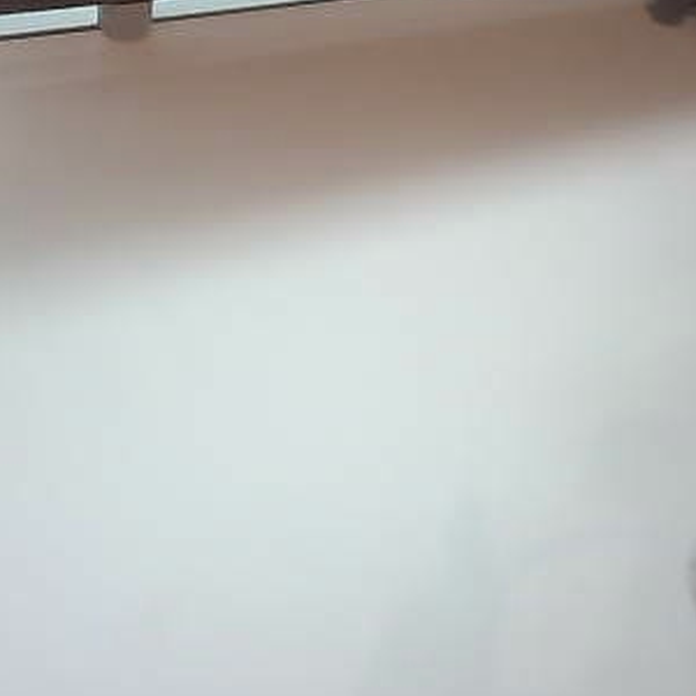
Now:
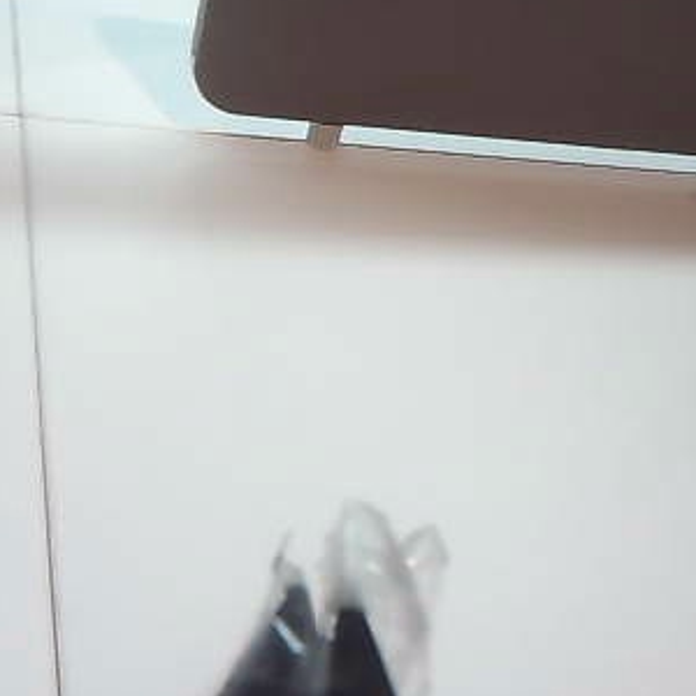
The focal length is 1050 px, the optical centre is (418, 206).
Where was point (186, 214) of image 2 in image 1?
out of view
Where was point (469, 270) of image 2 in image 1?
[379, 242]
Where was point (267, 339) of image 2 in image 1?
[65, 511]
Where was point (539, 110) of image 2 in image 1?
out of view
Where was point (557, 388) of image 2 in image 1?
[538, 464]
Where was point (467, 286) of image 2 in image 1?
[379, 279]
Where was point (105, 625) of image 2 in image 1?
out of view
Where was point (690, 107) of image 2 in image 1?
out of view
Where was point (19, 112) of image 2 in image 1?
out of view
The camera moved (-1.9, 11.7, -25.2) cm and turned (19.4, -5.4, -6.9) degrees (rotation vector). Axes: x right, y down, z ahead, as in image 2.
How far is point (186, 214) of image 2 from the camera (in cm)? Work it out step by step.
Match in image 1: out of view, so can't triangulate
Estimated depth ≈ 62.0 cm
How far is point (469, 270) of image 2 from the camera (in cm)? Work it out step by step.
Match in image 1: (379, 242)
Lens distortion: small
Without the rotation = (379, 242) rotated by (-19.4, 5.4, 6.9) degrees = (453, 617)
Disparity in y = 617 - 270 = 347 px
Pixels from centre = 617 - 206 = 411 px
Depth = (focal length * move down - pixels from centre * move ahead) / disparity = (1050 * 11.7 - 411 * (-25.2)) / 347 = (12285 - (-10357.2)) / 347 = 22642.2 / 347 = 65.3 cm
